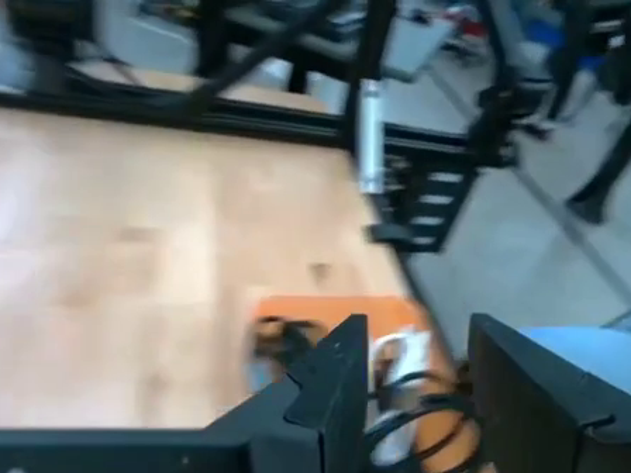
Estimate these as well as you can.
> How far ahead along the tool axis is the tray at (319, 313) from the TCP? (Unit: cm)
18.8cm
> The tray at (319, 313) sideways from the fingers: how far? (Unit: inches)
left: 2.0in
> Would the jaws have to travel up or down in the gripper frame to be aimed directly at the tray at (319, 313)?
down
